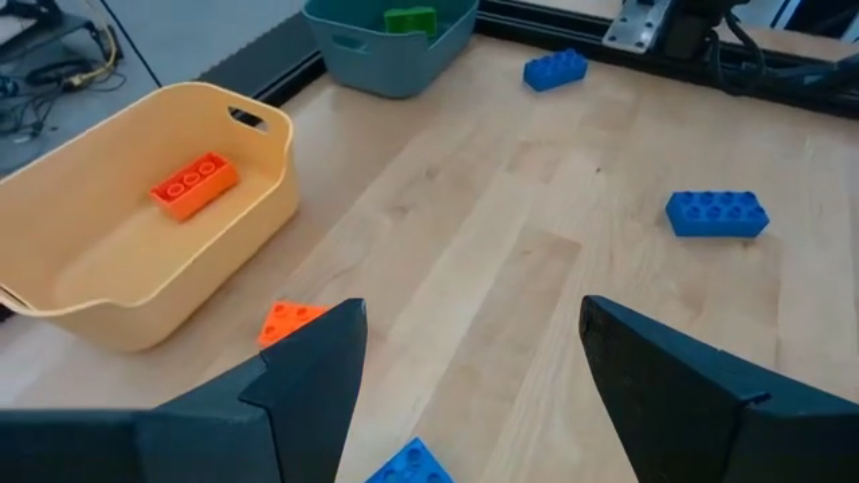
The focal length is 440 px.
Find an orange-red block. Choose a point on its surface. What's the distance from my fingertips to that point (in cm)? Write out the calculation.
Where the fingertips would meet: pixel (473, 321), depth ≈ 11.0 cm
Orange-red block: pixel (192, 187), depth ≈ 36.5 cm
Forward = object depth − fingertip depth = 36.5 − 11.0 = 25.5 cm
Right of the fingertips ≈ -21.4 cm
Down from the fingertips ≈ -6.8 cm
Total distance = √(forward² + right² + down²) = √(25.5² + (-21.4)² + (-6.8)²) = 34.0 cm
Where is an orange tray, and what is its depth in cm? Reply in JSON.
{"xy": [81, 290], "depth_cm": 32.6}
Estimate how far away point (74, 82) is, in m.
1.988
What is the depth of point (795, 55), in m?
0.472
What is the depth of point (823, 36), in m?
0.522
